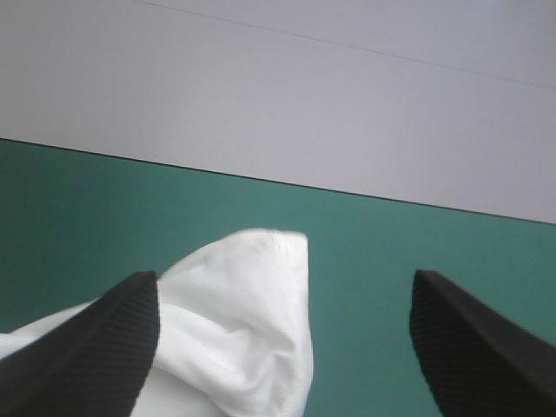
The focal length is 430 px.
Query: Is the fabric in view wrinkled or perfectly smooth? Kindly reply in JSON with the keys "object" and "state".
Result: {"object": "fabric", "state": "wrinkled"}
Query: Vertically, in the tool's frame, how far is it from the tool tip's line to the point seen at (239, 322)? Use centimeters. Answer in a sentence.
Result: For the arm to point straight at the point seen at (239, 322), its up/down shift in the gripper's own frame is 10.3 cm down.
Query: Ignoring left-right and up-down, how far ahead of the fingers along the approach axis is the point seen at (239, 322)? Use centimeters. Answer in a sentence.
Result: To be level with the point seen at (239, 322), the gripper must still advance 12.2 cm.
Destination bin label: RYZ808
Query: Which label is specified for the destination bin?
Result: The specified destination bin label is RYZ808.
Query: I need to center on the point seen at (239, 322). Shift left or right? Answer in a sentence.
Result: Relative to the end effector, the point seen at (239, 322) falls on the left.
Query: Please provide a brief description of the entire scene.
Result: A piece of white fabric lies on a dark green surface, towards the lower left of the view. A plain pale grey area fills the upper part of the photo. Two dark, blurred gripper fingers are visible at the lower edge.
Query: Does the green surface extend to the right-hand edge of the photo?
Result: Yes, the green surface reaches the right-hand edge.
